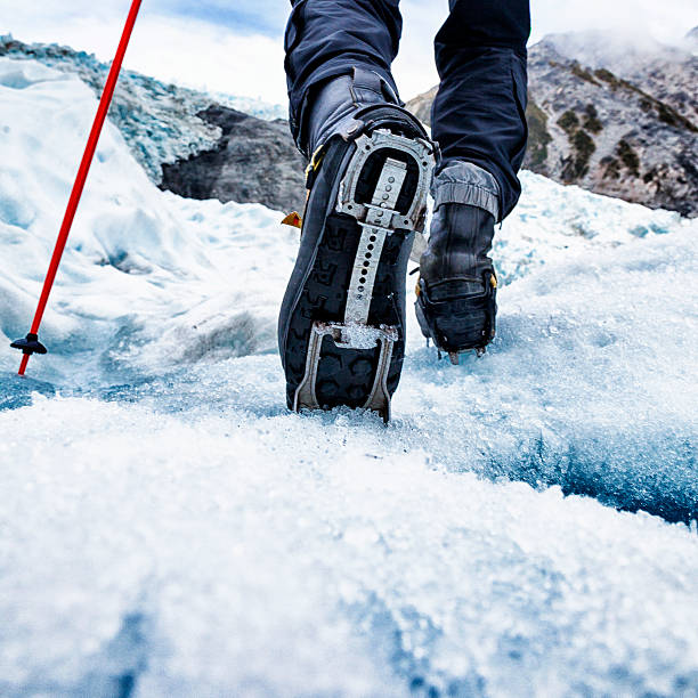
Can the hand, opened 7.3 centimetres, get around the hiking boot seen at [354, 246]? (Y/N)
N
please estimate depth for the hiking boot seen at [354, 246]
approximately 70.4 centimetres
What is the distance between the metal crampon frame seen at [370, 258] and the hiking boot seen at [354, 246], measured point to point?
approximately 1.8 centimetres
